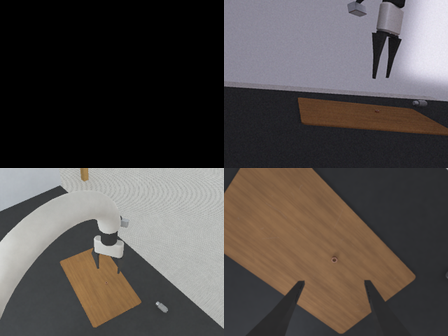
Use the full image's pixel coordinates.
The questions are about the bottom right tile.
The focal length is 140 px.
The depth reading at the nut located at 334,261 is 10.0 inches.
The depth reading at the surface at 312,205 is 8.8 inches.
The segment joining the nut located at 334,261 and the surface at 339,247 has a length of 1.1 inches.
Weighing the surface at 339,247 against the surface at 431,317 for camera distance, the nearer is the surface at 339,247.
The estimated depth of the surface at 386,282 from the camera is 10.5 inches.
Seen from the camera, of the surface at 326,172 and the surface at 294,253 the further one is the surface at 294,253.
